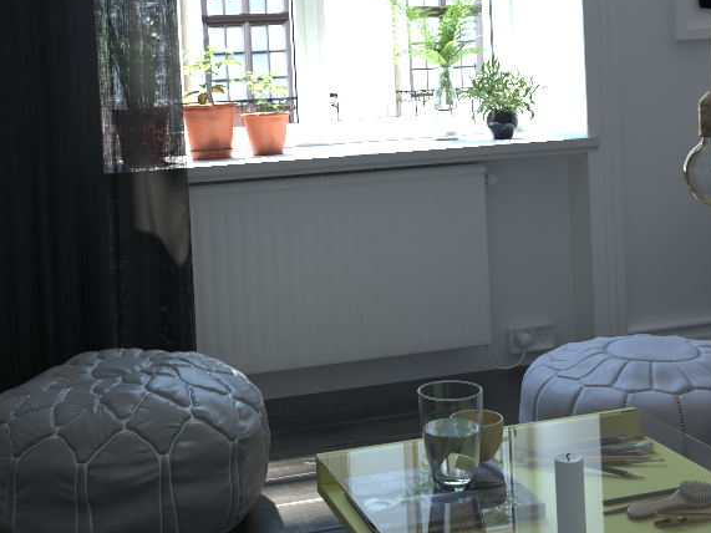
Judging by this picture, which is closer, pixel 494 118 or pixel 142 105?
pixel 142 105

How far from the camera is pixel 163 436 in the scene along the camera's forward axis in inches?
93.0

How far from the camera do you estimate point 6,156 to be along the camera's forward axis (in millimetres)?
2956

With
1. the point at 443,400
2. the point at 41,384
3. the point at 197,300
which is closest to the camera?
the point at 443,400

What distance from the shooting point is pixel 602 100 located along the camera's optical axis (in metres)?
3.62

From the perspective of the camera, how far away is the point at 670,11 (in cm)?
367

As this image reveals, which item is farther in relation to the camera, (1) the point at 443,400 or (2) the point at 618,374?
(2) the point at 618,374

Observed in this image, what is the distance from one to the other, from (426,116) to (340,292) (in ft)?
2.77

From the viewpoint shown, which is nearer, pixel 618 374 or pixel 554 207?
pixel 618 374

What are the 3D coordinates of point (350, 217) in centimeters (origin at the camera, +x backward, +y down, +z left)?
(-346, -16, 2)

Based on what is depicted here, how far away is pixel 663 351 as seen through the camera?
250cm

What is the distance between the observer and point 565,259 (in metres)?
3.82

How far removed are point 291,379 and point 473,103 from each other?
1.23m

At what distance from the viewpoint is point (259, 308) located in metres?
3.42

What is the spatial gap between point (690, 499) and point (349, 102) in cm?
588

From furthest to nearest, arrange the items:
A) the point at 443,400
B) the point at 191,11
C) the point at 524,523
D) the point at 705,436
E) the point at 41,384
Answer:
the point at 524,523
the point at 191,11
the point at 41,384
the point at 705,436
the point at 443,400

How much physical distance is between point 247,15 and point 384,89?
0.57m

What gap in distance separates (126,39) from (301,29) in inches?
35.5

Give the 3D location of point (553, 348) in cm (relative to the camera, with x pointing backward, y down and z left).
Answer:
(-382, 27, -67)

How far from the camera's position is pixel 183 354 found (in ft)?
8.83

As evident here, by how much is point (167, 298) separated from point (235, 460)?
0.81 metres

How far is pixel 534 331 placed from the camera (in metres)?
3.80

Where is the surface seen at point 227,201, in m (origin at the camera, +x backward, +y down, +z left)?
(-3.33, -0.20, 0.39)
